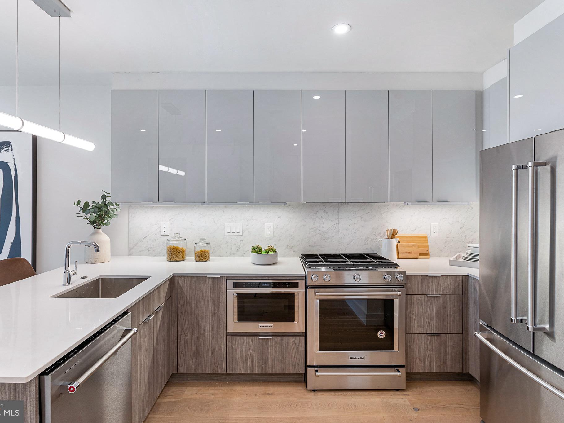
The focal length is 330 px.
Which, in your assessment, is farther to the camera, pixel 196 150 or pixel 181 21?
pixel 196 150

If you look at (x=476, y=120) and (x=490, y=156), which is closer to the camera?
(x=490, y=156)

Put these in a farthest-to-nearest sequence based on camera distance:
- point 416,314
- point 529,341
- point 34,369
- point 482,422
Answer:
point 416,314, point 482,422, point 529,341, point 34,369

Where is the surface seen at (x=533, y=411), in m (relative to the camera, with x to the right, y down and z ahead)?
(1.12, 0.89, 1.51)

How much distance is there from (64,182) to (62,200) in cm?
17

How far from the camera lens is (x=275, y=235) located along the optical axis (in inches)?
122

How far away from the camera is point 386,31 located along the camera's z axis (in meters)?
2.17

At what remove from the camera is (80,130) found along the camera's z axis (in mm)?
2987

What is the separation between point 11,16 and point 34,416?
2161 mm

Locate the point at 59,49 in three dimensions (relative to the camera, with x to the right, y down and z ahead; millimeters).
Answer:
(-1590, -1155, 2319)

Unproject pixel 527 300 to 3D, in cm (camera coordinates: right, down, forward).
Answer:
(109, 40, 151)

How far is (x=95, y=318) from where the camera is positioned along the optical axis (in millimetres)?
1435

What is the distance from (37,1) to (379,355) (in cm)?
302

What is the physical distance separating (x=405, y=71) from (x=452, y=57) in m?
0.36

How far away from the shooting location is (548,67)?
170cm

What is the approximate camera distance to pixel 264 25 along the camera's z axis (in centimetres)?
206

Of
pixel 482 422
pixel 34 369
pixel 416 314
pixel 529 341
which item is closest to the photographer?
pixel 34 369

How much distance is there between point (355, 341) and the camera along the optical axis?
7.87ft

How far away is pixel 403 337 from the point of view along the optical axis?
2408 mm

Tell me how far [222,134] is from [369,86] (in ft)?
4.27

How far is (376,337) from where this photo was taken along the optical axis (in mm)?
2406

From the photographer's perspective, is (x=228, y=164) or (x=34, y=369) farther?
(x=228, y=164)
